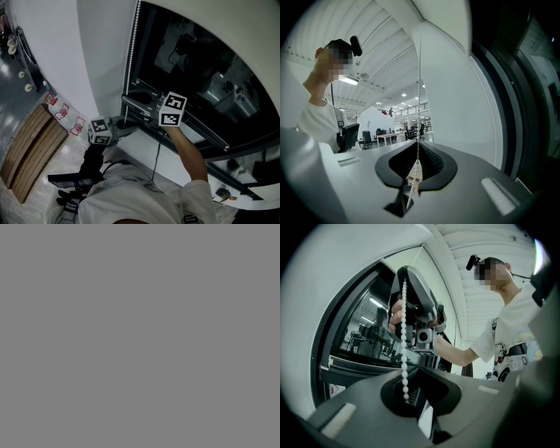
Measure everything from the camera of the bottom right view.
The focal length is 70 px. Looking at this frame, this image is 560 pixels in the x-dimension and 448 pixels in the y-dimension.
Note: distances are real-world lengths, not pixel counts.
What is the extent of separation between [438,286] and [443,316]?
865 mm

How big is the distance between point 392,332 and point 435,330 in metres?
0.086

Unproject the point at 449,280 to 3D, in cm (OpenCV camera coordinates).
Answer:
(53.6, -94.8, 89.9)

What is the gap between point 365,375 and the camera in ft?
0.593

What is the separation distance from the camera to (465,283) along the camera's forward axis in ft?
3.342

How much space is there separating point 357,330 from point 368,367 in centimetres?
14.0

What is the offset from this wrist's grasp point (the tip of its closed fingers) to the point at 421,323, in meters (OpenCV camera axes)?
(-0.003, -0.078, 0.032)

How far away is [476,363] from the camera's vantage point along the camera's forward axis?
7.063 feet

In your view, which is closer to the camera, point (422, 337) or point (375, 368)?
point (422, 337)

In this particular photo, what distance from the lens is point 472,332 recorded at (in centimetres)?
272.9

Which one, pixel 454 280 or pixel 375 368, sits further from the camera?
pixel 454 280

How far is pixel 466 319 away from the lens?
206.4cm

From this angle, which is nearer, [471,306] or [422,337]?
[422,337]

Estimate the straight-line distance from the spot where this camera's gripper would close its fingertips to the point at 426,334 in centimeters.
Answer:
5.7

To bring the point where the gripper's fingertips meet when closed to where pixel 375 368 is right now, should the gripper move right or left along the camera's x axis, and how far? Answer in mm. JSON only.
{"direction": "left", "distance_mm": 178}

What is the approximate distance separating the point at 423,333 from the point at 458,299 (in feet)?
5.253

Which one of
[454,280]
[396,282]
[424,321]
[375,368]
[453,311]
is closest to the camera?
[396,282]

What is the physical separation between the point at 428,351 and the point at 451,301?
1575mm

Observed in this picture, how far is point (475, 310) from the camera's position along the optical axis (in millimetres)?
1585

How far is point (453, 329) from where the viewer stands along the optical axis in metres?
1.295

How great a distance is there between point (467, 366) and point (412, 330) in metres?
3.262

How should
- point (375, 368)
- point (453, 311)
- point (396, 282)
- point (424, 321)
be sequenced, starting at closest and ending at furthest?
point (396, 282), point (424, 321), point (375, 368), point (453, 311)

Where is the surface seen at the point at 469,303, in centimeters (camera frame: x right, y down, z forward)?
(137.9, -88.3, 146.4)

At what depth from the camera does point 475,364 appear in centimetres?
215.9

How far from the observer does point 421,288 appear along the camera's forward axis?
0.275ft

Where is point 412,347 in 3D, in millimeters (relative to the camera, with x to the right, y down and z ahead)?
(-14, 26, 144)
